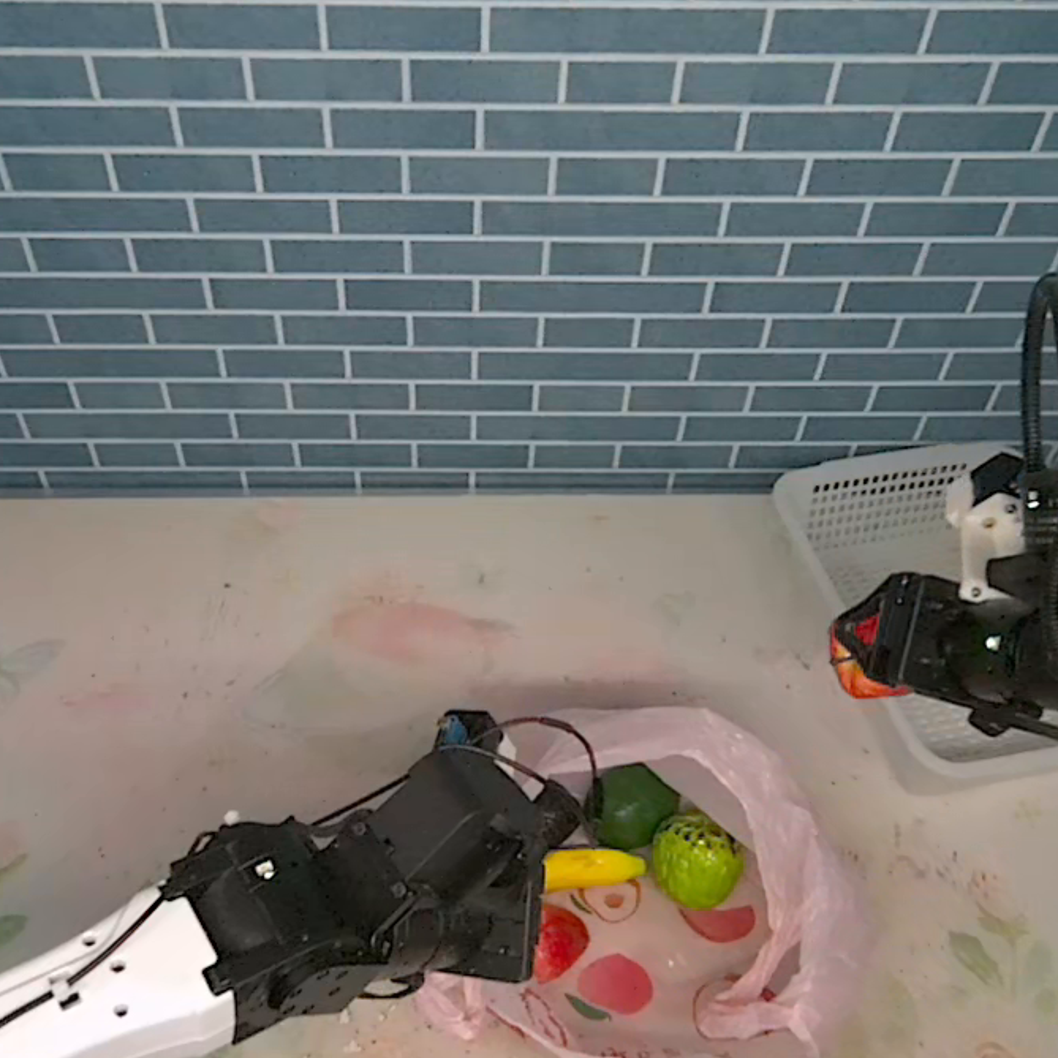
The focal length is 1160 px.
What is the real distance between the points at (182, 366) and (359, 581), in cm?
27.4
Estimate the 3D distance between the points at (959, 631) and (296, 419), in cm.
73.9
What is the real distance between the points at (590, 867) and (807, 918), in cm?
22.8
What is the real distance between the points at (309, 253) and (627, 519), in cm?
42.7
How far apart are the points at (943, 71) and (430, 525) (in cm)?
62.1
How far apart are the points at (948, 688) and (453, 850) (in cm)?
31.6
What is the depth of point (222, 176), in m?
0.998
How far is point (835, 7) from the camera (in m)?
0.893
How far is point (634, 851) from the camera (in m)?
0.947
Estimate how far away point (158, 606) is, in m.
1.154
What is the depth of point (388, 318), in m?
1.108
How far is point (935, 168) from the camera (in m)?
0.995
